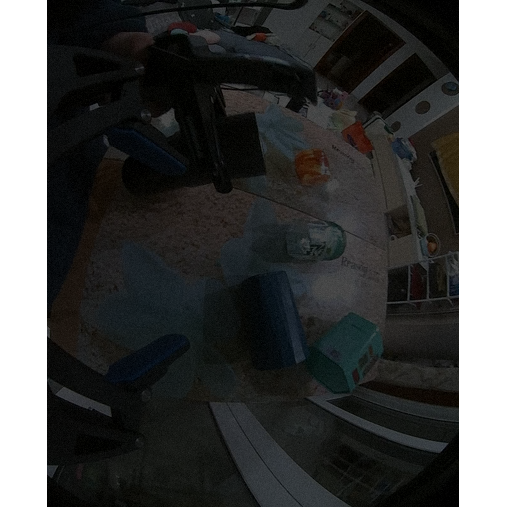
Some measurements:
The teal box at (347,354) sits 18.3cm from the camera.
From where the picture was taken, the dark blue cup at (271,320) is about 18.8cm away.
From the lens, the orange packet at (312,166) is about 27.6cm away.
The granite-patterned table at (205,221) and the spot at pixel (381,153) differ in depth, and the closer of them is the granite-patterned table at (205,221).
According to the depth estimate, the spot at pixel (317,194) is 32.1cm from the camera.
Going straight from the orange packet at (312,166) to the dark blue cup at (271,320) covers 23.9cm.
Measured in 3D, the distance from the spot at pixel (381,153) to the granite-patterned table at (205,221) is 236.5cm.
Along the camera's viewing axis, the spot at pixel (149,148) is 7.4cm out.
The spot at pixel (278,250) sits 27.1cm from the camera.
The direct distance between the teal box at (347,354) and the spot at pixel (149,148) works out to 26.1cm.
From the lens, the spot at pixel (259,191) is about 28.1cm away.
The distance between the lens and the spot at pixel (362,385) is 95.6cm.
